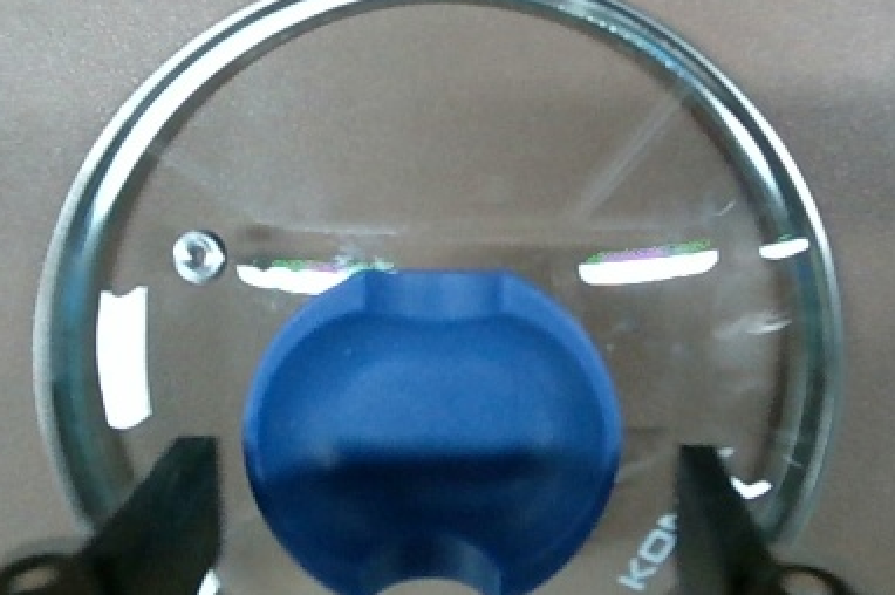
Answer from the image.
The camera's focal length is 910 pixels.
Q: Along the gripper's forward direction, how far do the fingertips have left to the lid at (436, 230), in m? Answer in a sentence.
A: The forward distance from the fingertips along the gripper's pointing direction to the lid at (436, 230) is 0.044 meters.
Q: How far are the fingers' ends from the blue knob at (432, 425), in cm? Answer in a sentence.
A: The Euclidean distance from the gripper fingertips to the blue knob at (432, 425) is 2.8 centimeters.
